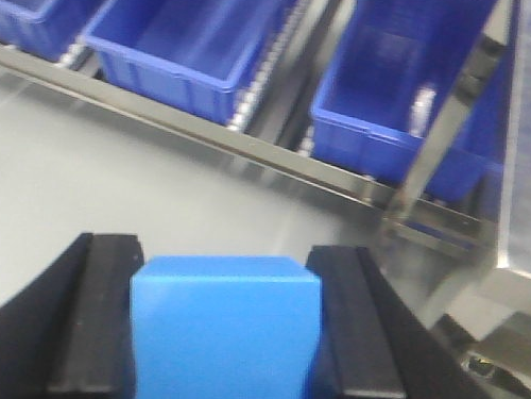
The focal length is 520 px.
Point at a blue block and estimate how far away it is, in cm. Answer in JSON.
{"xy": [227, 327], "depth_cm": 9.7}
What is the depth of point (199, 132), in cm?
116.8
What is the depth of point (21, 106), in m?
1.423
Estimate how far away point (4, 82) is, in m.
1.483
